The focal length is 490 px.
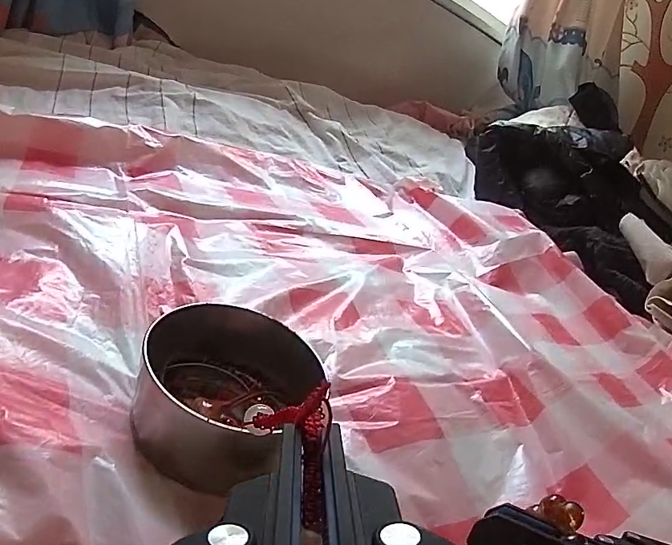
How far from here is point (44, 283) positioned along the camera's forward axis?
0.902 feet

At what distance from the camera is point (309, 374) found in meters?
0.271

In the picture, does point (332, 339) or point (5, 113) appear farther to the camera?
point (5, 113)

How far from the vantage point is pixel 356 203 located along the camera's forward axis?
0.661m

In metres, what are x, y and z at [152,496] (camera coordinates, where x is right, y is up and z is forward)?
(-0.081, -0.100, 0.194)

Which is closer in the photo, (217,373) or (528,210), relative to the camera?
(217,373)

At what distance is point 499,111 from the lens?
4.655ft

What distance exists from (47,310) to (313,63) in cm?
105.3

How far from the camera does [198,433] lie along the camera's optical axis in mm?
204

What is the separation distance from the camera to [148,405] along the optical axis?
21.3 cm

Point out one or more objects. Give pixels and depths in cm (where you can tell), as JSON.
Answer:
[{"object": "round metal tin", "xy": [176, 427], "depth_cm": 20.6}, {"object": "white bead", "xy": [257, 416]}]

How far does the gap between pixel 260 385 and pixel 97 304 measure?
4.57 inches

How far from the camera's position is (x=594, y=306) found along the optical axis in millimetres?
600

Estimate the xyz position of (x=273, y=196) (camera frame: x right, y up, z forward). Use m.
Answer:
(-0.073, 0.089, 0.572)

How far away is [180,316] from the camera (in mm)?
263

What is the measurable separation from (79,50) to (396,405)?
0.790 metres

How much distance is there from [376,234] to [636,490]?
15.55 inches

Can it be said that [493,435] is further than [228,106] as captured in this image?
No
